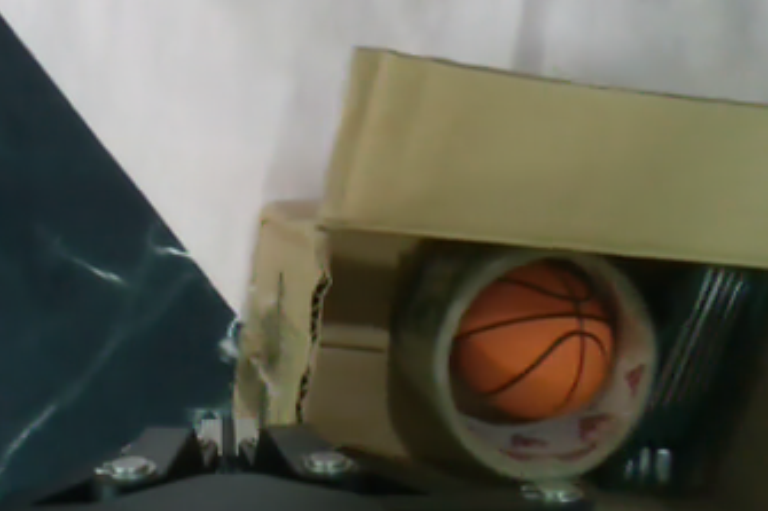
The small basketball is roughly six centimetres across.
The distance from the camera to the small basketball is thirty-eight centimetres.
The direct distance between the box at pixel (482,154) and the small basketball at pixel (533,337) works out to thirteen centimetres.
